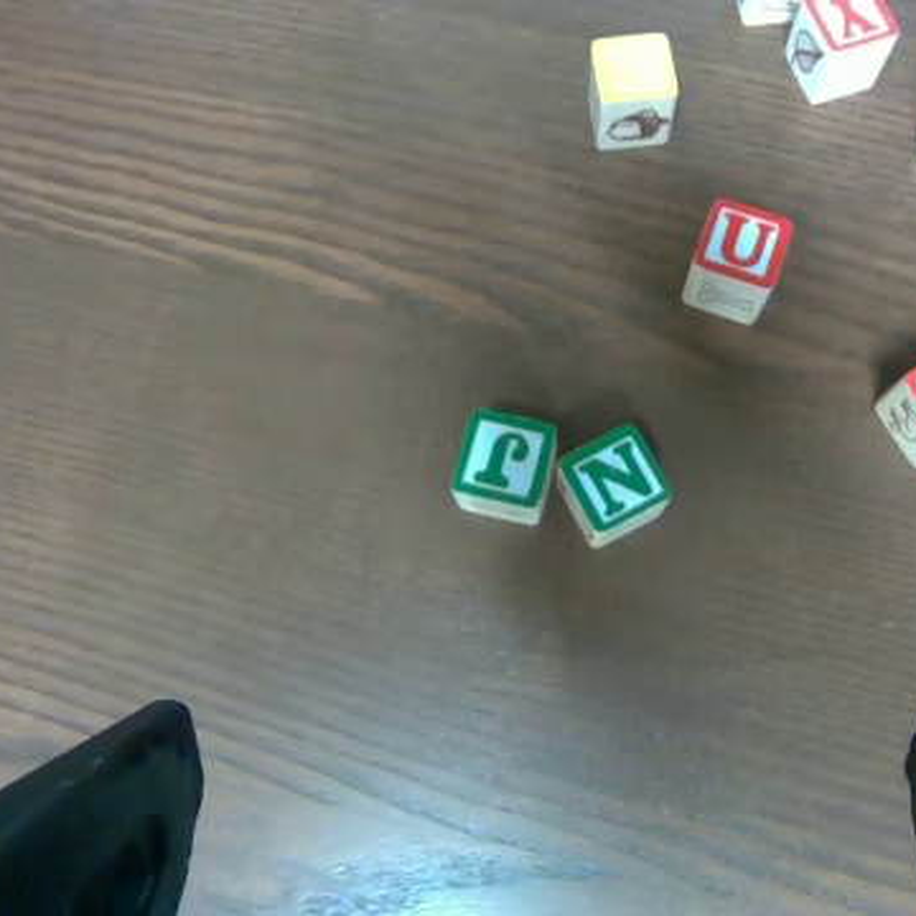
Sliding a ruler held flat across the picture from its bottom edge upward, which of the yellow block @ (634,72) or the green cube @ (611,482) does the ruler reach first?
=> the green cube
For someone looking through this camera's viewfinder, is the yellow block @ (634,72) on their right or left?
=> right
